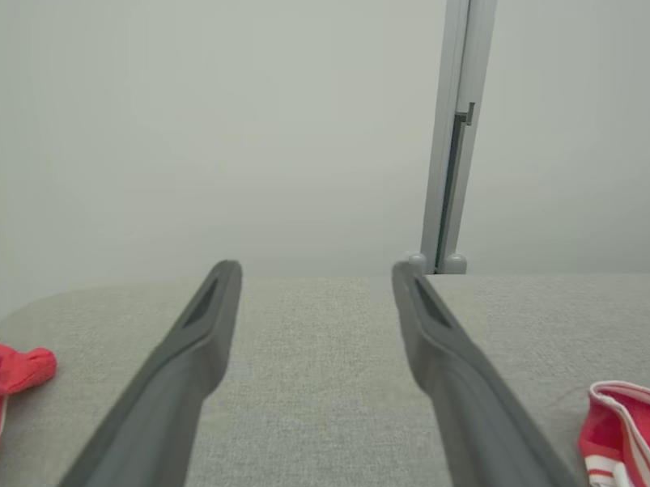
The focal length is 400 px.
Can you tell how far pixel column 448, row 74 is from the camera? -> 59.1 centimetres
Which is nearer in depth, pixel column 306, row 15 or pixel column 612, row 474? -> pixel column 612, row 474
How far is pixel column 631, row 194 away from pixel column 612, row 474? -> 63.3 centimetres
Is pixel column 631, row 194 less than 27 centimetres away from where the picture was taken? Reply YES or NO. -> NO
